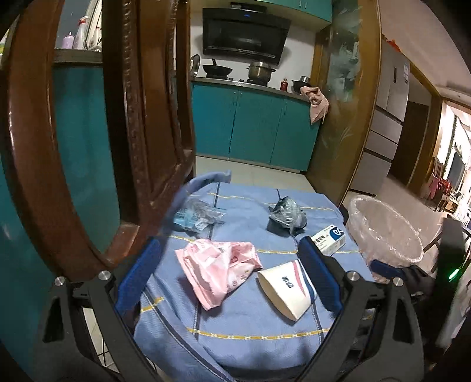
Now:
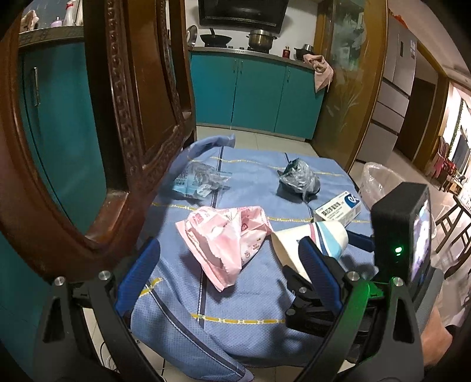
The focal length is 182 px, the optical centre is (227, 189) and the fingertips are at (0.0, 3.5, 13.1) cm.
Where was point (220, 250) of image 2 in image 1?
[210, 276]
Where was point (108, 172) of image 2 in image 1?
[121, 205]
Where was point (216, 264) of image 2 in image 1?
[205, 288]
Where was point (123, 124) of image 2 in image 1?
[137, 167]
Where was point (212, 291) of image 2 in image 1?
[205, 310]
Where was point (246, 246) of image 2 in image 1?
[235, 275]
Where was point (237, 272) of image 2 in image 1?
[222, 295]
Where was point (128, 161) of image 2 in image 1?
[140, 199]
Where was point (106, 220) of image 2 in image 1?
[121, 247]
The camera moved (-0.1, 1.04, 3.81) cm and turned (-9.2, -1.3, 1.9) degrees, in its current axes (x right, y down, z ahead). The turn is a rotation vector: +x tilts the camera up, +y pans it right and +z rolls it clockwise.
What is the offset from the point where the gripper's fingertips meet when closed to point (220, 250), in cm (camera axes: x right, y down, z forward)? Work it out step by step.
Same point in image 1: (210, 276)
Lens distortion: small
Corrected for the turn = (210, 276) rotated by (9.2, 1.3, -1.9) degrees = (217, 243)
Parallax in y = 243 - 250 = -7 px, too small to triangulate
Estimated depth ~ 17.1 cm
Right of the camera ~ -0.7 cm
Down from the camera ~ 6.0 cm
Offset = (right, down, depth) - fingertips = (-0.7, 6.0, 17.1) - (0.0, 3.5, 13.1) = (-0.7, 2.5, 4.0) cm
Between the fingers? no
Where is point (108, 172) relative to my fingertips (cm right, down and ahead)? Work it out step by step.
Same point in image 1: (121, 205)
Lens distortion: too large to triangulate
Estimated depth ~ 14.4 cm
Right of the camera ~ -11.3 cm
Down from the camera ~ -1.6 cm
Offset = (right, down, depth) - fingertips = (-11.3, -1.6, 14.4) - (0.0, 3.5, 13.1) = (-11.3, -5.1, 1.3) cm
Between the fingers? no
